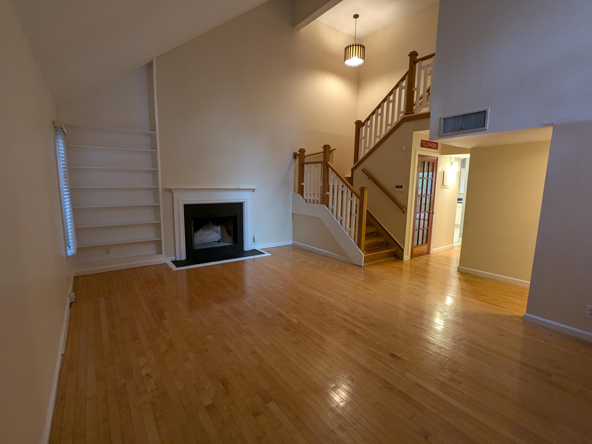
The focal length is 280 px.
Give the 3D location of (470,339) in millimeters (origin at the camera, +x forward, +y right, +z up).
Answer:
(2760, 1721, -1165)

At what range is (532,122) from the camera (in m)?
3.00

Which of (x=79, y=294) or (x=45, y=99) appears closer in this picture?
(x=45, y=99)

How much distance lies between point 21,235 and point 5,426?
0.96 m

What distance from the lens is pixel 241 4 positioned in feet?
10.9

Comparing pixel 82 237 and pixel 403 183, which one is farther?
pixel 403 183

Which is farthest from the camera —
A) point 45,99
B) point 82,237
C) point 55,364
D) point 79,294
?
point 82,237

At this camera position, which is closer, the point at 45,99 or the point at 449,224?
the point at 45,99

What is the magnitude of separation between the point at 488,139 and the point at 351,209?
2357mm

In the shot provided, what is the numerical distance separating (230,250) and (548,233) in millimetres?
5073

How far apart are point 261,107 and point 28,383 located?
5650mm

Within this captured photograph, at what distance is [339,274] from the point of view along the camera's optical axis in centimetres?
464

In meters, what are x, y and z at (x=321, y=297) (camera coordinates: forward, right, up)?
(3.73, 0.34, -1.00)

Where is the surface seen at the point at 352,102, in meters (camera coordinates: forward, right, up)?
(7.58, 1.54, 3.25)

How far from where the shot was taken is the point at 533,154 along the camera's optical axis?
4.02 metres

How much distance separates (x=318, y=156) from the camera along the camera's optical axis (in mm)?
6973

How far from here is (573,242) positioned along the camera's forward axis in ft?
9.25

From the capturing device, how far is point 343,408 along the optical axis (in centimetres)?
187

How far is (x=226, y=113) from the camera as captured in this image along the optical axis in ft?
18.3

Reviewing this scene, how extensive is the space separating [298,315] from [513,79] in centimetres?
356

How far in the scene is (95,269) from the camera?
14.7ft

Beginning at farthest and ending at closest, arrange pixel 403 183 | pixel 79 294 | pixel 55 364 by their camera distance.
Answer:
pixel 403 183, pixel 79 294, pixel 55 364

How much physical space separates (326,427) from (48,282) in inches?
91.7
